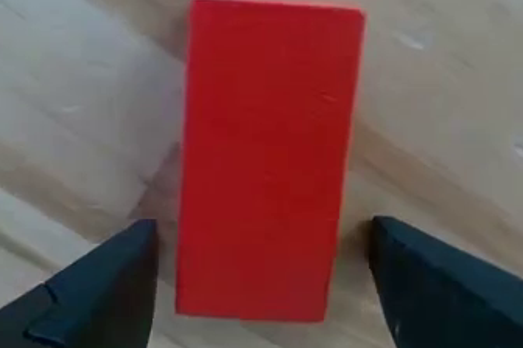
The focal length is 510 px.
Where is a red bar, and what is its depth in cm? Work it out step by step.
Location: (271, 159)
Opposite edges: (253, 320), (278, 1)
Size in the image = √((278 − 253)² + (320 − 1)²) = 320 px
Actual size ≈ 6.0 cm
Depth = focal length × actual size / size in the image = 510 × 6.0 / 320 = 9.6 cm
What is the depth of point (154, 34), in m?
0.10
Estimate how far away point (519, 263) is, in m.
0.11
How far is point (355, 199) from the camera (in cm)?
10.5
